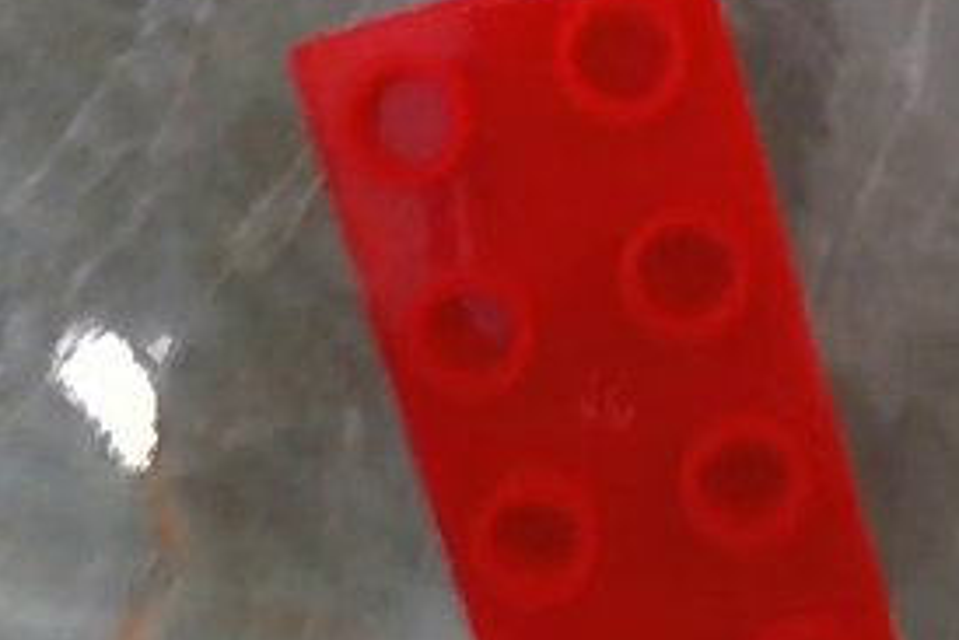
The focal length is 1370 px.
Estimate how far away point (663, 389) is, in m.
0.10
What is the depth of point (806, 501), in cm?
10.1
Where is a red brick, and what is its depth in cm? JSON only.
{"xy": [610, 407], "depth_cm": 10.2}
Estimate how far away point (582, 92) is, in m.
0.10
